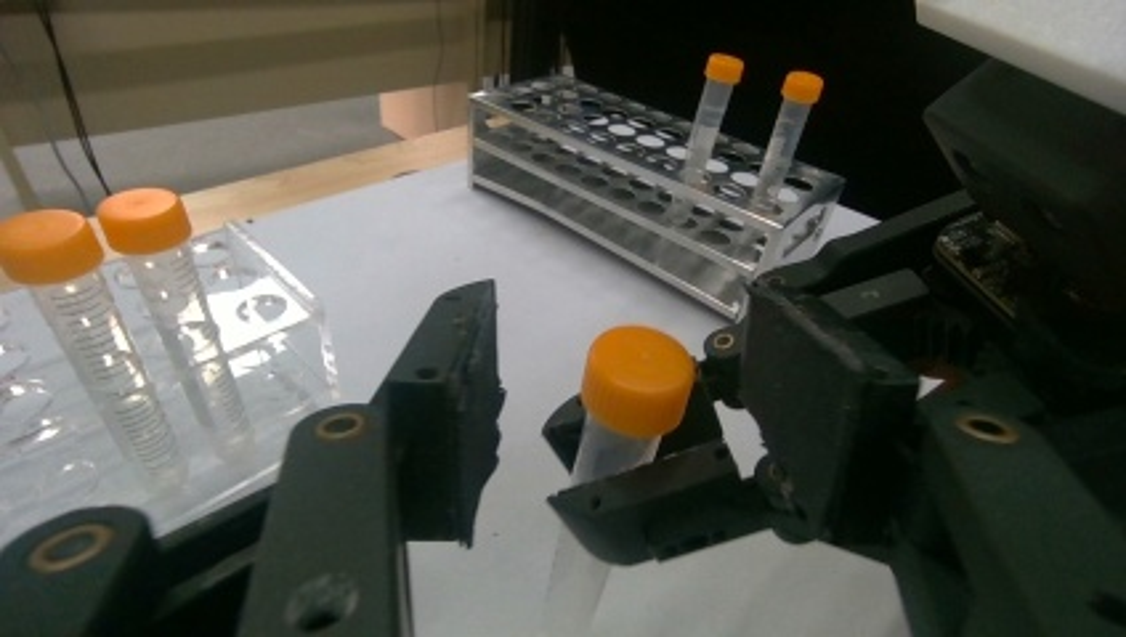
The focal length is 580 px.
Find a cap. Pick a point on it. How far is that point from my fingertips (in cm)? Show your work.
Where the fingertips would meet: at (613, 328), depth ≈ 11.2 cm
Cap: at (636, 386), depth ≈ 10.5 cm
Ahead = object depth − fingertip depth = 10.5 − 11.2 = -0.7 cm
Right of the fingertips ≈ 0.4 cm
Down from the fingertips ≈ 1.0 cm
Straight-line distance = √(ahead² + right² + down²) = √((-0.7)² + 0.4² + 1.0²) = 1.3 cm
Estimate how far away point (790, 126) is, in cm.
34.9
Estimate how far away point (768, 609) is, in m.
0.21
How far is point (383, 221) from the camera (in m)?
0.40
